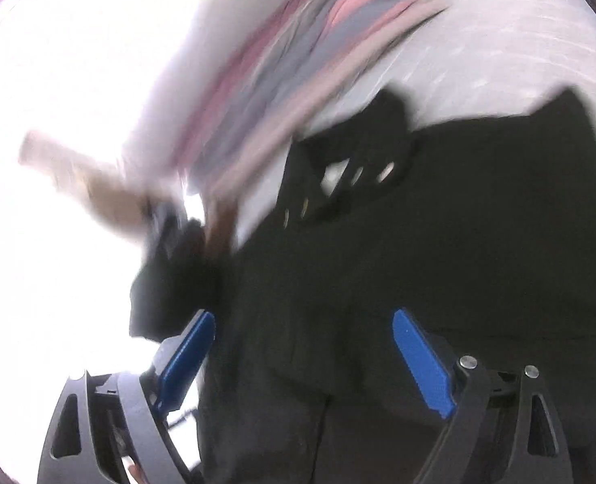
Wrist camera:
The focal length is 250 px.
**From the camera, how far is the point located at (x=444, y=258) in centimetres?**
22.6

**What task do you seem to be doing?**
You seem to be handling or folding clothes laid out on a pale surface.

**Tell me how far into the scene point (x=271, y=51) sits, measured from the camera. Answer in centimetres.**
44.4

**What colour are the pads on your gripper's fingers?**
Blue

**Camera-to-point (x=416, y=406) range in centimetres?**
18.0

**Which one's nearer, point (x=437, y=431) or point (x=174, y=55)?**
point (x=437, y=431)

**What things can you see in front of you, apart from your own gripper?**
A black garment, a stack of folded fabrics, a pale quilted-looking surface and a blurry dark object

